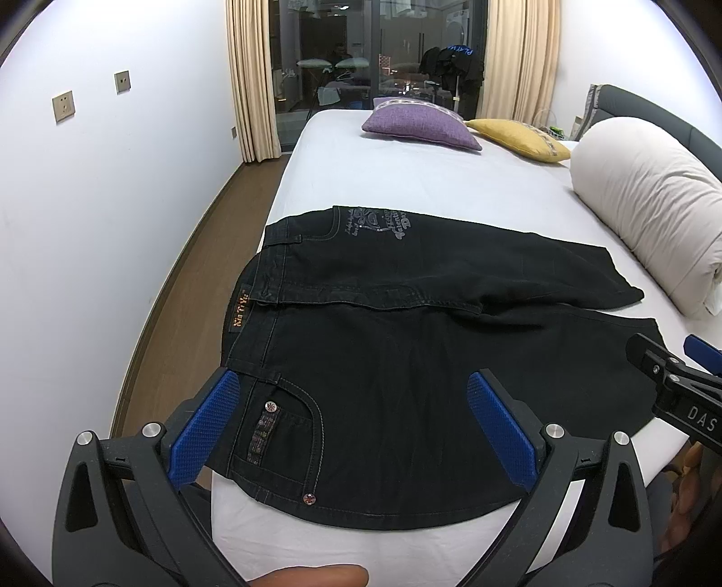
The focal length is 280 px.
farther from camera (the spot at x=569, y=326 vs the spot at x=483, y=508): The spot at x=569, y=326
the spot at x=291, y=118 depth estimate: 244 cm
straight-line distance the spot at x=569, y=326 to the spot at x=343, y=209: 37 cm
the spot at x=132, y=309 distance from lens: 90 cm
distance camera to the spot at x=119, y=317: 82 cm
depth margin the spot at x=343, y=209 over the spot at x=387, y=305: 12 cm
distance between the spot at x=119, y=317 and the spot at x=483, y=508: 125 cm
